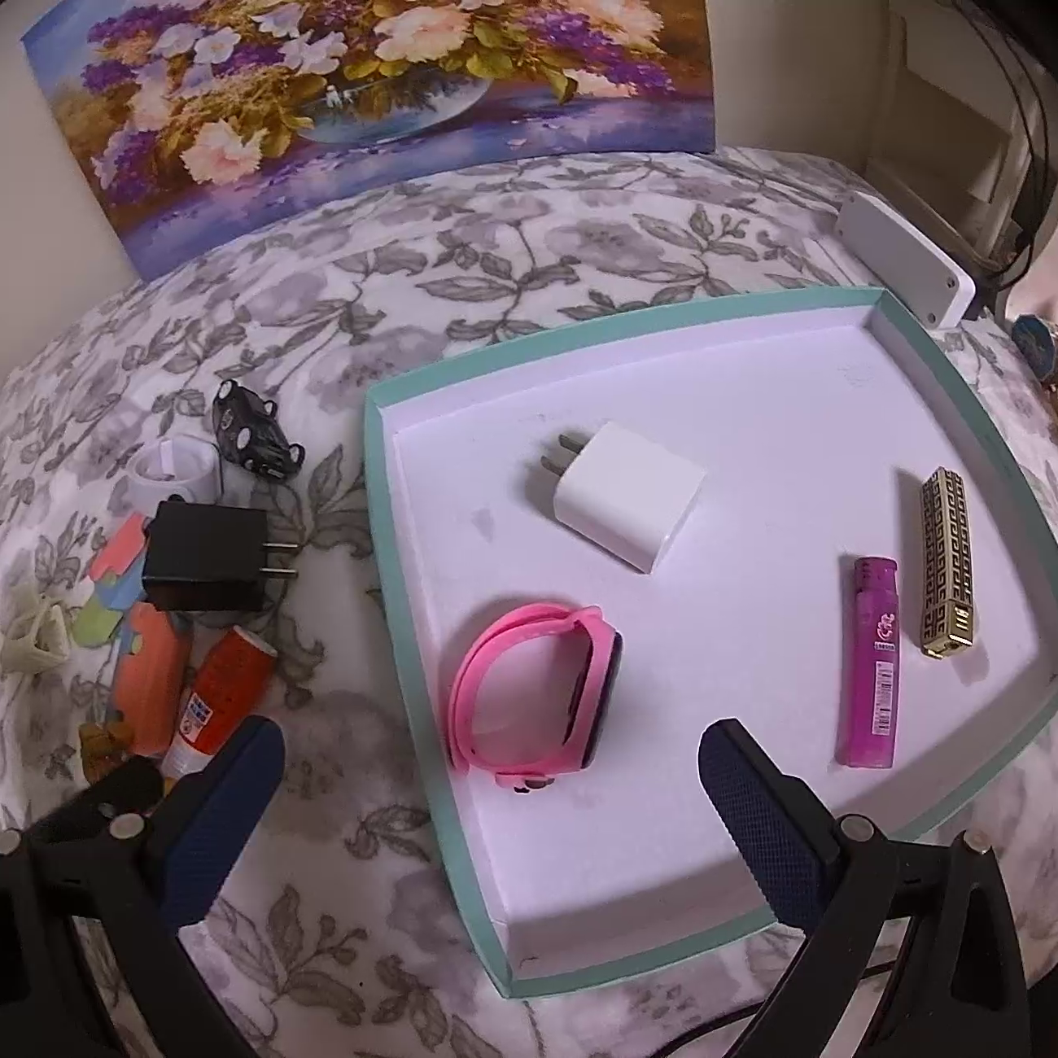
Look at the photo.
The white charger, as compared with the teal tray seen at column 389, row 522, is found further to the right in the image.
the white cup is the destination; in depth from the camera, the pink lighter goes farther
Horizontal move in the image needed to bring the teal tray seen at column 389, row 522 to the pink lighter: right.
